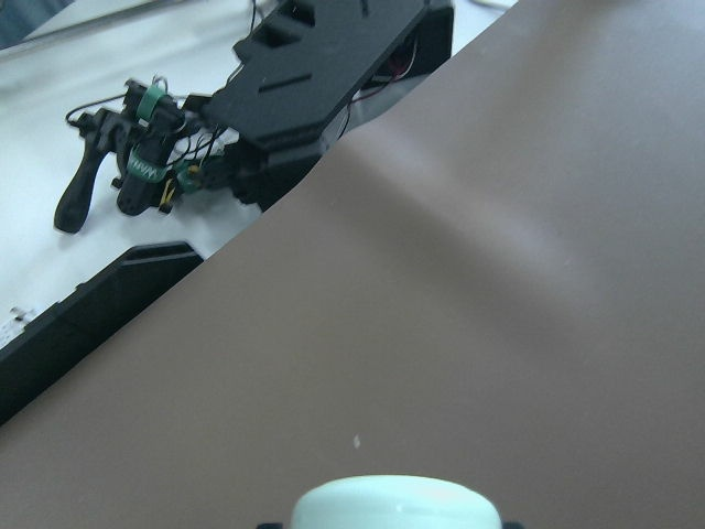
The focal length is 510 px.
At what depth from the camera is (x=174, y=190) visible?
0.579m

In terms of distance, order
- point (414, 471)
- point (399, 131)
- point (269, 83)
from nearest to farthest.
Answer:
point (414, 471), point (399, 131), point (269, 83)

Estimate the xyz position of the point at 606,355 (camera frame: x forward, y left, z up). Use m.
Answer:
(0.355, -0.175, -0.061)

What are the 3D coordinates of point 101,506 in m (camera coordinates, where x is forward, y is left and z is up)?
(0.359, 0.177, -0.168)

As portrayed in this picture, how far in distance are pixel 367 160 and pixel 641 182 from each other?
23.6 centimetres

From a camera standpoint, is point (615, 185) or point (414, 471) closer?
point (414, 471)

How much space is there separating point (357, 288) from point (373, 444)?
12.4 cm

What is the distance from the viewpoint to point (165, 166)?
0.564 metres

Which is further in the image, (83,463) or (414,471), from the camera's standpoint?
(83,463)

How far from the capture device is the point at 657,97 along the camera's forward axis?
46.6cm

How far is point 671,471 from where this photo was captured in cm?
31.1

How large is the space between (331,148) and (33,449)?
359 millimetres

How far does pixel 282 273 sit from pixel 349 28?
296 mm

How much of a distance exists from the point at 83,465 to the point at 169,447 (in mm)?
67

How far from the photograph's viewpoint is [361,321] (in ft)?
1.315

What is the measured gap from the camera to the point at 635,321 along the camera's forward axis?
36.3 cm

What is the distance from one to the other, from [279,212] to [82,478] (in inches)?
10.34

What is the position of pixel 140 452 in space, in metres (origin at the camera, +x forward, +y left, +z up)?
(0.376, 0.156, -0.136)

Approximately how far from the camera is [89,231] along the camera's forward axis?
626mm

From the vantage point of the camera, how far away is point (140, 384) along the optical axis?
0.406 metres

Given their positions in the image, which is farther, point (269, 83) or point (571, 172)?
point (269, 83)

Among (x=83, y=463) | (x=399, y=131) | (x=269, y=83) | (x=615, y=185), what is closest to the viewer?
(x=83, y=463)

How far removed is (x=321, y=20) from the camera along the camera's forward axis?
0.573 meters
